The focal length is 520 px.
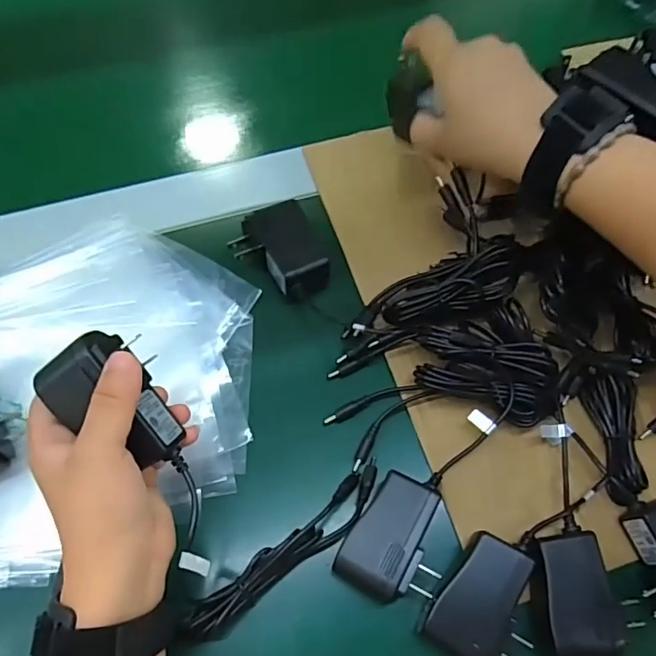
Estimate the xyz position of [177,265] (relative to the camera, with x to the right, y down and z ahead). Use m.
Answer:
(-0.112, -0.043, 0.404)

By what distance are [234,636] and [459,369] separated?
0.226 meters

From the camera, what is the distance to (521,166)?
32.8 cm

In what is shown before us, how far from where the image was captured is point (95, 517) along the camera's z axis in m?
0.229

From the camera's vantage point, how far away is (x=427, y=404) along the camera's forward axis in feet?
1.183

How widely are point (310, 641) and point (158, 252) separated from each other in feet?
0.978

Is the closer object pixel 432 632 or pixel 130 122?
pixel 432 632

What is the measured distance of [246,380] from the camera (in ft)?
1.197

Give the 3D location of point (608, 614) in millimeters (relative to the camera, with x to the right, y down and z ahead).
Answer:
(163, 166, 273)

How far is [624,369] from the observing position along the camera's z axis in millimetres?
350

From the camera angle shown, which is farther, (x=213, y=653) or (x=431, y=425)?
(x=431, y=425)

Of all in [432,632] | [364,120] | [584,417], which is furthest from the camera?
[364,120]

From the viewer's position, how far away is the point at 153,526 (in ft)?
0.817

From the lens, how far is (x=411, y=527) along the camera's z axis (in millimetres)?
294

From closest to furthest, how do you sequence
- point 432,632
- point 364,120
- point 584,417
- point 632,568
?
point 432,632 → point 632,568 → point 584,417 → point 364,120

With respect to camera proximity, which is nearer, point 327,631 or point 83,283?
point 327,631

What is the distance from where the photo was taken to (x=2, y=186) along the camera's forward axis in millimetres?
818

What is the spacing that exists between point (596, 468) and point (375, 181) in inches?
11.58

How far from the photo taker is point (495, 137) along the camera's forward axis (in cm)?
33.4

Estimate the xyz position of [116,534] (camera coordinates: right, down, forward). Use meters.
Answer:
(-0.099, 0.098, 0.231)

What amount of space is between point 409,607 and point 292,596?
75 millimetres

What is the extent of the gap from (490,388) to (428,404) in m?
0.045

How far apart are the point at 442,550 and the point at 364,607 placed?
0.063 meters
